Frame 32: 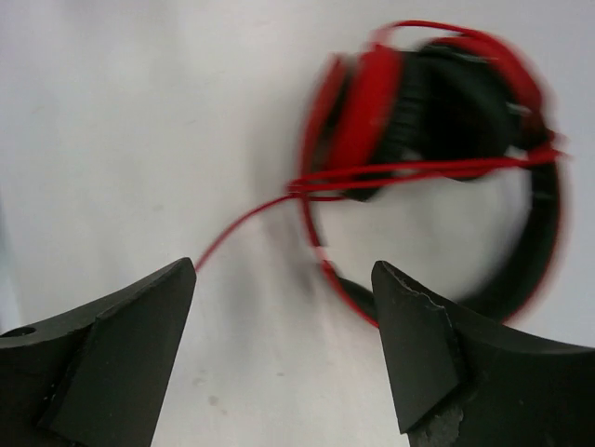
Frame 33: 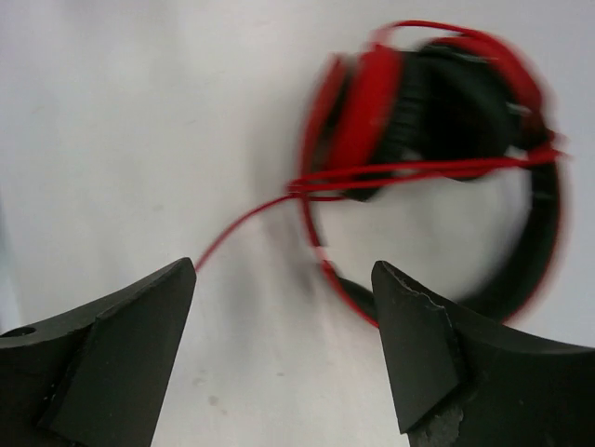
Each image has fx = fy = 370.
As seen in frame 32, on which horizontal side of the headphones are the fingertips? left
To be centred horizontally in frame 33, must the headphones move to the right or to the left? left
